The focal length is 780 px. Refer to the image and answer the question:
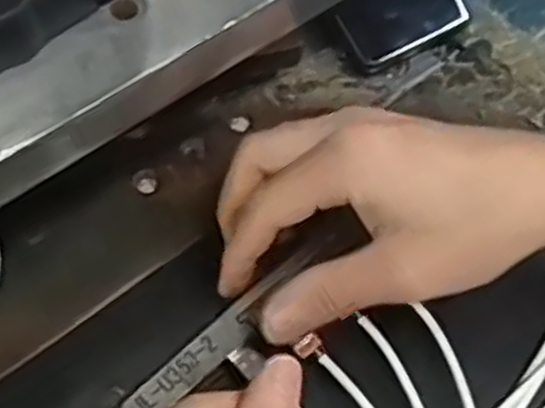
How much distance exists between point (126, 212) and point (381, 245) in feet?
0.439

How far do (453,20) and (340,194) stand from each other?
0.642 feet

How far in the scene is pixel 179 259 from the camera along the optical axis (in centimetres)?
36.5

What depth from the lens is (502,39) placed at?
44.7 centimetres

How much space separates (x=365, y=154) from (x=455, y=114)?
0.146 metres

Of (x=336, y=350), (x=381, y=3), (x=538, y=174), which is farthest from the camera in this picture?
(x=381, y=3)

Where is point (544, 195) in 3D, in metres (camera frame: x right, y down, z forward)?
(0.099, -0.003, 0.296)

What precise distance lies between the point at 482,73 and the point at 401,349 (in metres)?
0.177

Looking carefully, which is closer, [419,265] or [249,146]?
[419,265]

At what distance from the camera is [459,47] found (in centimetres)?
44.9

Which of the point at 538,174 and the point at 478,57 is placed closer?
the point at 538,174

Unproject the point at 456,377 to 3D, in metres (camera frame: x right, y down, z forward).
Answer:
(0.075, 0.072, 0.332)

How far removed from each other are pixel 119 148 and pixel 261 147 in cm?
8.6

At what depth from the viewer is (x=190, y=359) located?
12.52 inches

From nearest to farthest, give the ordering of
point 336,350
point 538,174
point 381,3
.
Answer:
point 538,174 → point 336,350 → point 381,3

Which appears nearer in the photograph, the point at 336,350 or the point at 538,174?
the point at 538,174

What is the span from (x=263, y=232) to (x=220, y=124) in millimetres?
103

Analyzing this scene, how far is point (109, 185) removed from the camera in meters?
0.380

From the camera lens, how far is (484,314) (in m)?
0.345

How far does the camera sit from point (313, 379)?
329 millimetres

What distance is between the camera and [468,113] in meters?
0.424

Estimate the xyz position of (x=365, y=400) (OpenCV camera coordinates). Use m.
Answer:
(0.037, 0.080, 0.324)

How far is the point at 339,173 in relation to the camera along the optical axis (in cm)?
30.1
